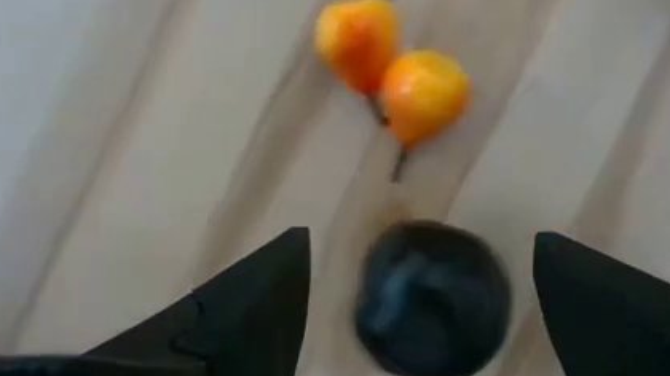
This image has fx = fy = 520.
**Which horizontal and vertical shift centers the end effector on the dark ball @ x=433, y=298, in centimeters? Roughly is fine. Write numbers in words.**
One centimetre to the right, four centimetres down.

